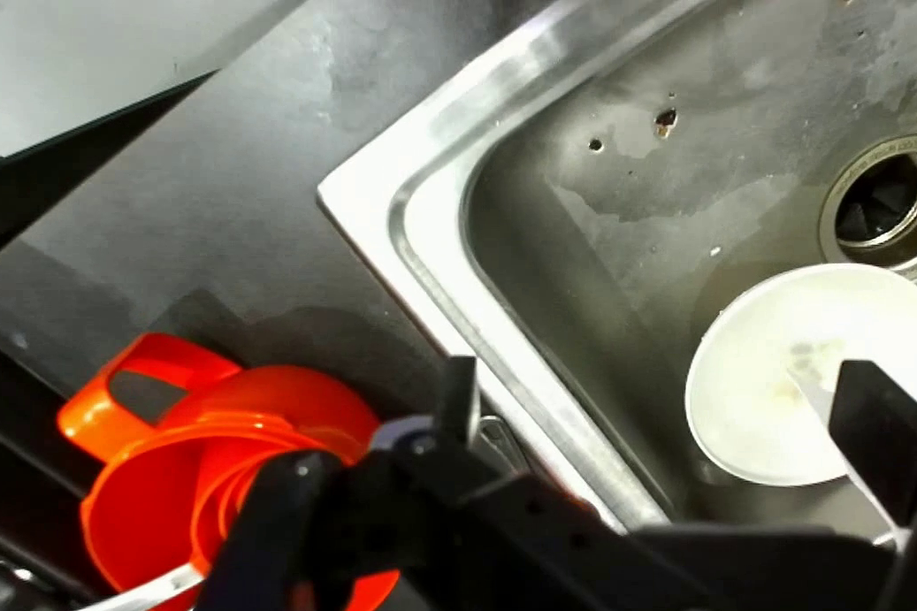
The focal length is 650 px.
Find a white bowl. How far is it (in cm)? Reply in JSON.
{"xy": [832, 312], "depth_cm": 44.5}
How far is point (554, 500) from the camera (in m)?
0.093
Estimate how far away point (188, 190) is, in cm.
29.8
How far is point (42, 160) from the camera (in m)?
0.439
